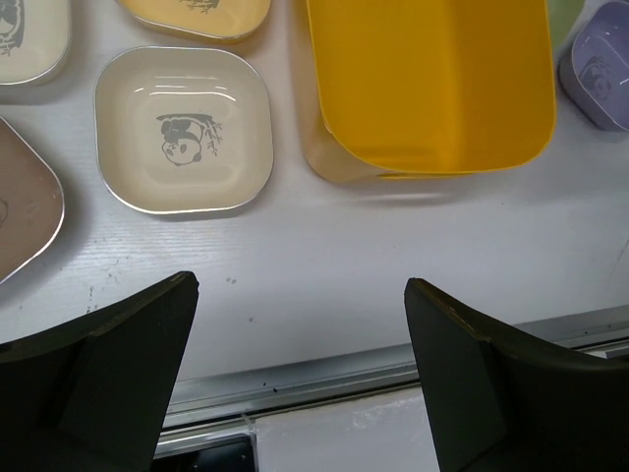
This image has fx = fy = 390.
> I need the image direction: is the cream panda-print plate at (35, 29) up or down from the tan plate at (184, 140) in this shot?
up
> right or left: gripper position relative to the yellow plate at (219, 20) in the photo?
right
> Which way does the yellow plate at (219, 20) have to go in the picture to reach the tan plate at (184, 140)? Up or down?
down
